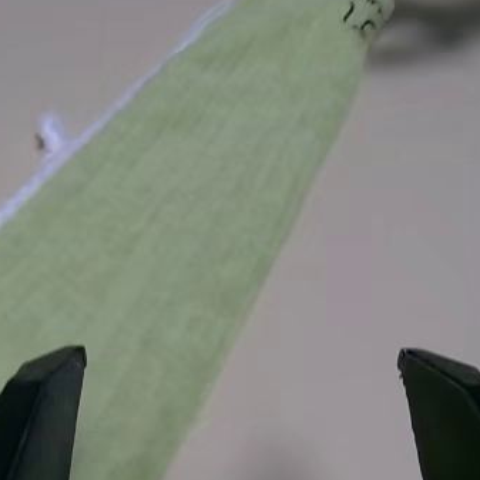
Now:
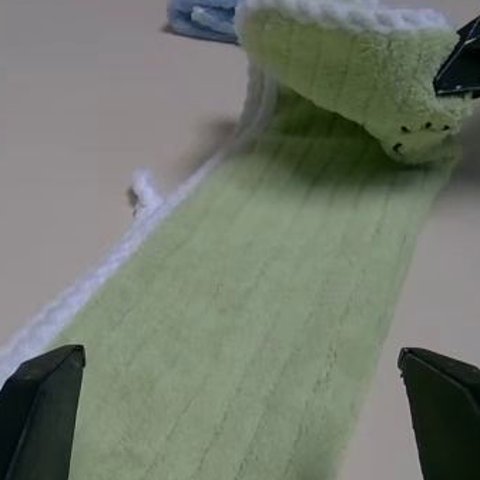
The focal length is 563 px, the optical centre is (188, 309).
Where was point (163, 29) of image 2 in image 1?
out of view
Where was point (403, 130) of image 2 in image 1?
moved
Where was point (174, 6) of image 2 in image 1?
out of view
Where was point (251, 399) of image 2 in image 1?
[129, 338]
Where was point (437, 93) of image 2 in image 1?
moved
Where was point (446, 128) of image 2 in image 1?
moved
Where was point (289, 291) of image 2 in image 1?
[178, 234]
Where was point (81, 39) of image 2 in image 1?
out of view
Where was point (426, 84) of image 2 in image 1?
moved
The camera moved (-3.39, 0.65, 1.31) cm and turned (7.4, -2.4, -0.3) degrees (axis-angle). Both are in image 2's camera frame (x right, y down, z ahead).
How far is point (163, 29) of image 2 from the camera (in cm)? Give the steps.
In image 1: out of view, so can't triangulate
Depth by eye ≈ 41.1 cm
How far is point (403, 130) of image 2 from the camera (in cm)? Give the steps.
In image 1: it moved, so can't triangulate
Depth by eye ≈ 25.5 cm
